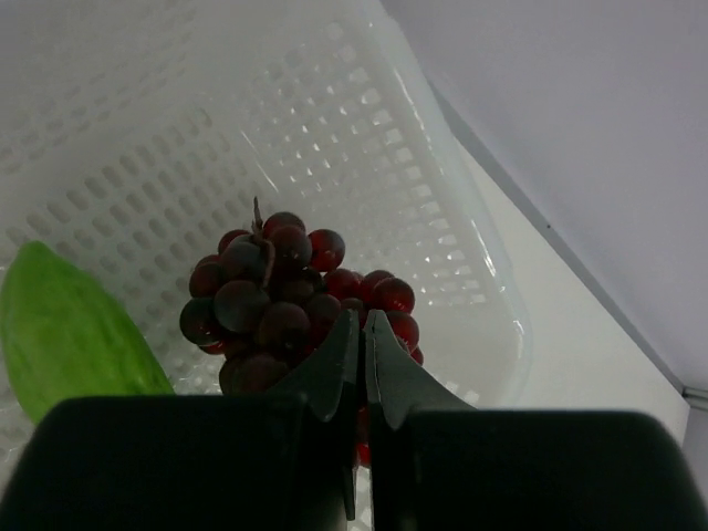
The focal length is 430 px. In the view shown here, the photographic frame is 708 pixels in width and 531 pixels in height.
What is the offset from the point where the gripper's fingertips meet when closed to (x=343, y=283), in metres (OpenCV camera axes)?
(-0.007, -0.012, 0.025)

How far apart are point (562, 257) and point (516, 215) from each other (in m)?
0.102

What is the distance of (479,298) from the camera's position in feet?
0.795

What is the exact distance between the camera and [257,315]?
0.158 metres

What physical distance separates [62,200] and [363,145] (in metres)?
0.143

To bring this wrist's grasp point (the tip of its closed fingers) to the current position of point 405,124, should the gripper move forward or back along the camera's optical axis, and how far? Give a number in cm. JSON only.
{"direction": "forward", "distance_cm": 5.0}

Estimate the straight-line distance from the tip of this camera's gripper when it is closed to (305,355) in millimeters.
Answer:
24

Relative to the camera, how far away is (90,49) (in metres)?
0.166

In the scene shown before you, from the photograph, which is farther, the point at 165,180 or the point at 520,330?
the point at 520,330

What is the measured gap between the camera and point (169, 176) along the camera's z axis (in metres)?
0.222

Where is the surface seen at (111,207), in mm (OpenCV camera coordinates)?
(-120, -28, 206)

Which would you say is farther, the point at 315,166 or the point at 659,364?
the point at 659,364

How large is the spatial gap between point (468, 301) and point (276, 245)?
12.6 centimetres

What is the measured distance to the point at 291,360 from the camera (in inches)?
5.93

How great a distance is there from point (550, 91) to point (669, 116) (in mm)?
77

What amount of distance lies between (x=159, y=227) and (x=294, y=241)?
0.091m

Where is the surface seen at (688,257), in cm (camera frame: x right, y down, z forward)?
(32.0, -0.9, 41.6)

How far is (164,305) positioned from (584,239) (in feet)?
1.396

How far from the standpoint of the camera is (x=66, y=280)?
0.169 meters

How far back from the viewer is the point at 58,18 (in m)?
0.143

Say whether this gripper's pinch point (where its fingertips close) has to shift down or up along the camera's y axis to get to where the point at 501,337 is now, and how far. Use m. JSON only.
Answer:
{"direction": "down", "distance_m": 0.022}

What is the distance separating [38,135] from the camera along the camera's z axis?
0.178 meters

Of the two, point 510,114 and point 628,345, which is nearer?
point 510,114

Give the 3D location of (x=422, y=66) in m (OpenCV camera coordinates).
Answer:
(0.049, -0.155, 0.335)

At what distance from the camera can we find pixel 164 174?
220 mm

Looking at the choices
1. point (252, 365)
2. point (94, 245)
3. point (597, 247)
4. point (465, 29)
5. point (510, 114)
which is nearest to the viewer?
point (252, 365)

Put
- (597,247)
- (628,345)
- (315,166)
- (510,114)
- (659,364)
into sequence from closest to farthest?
(315,166)
(510,114)
(597,247)
(628,345)
(659,364)
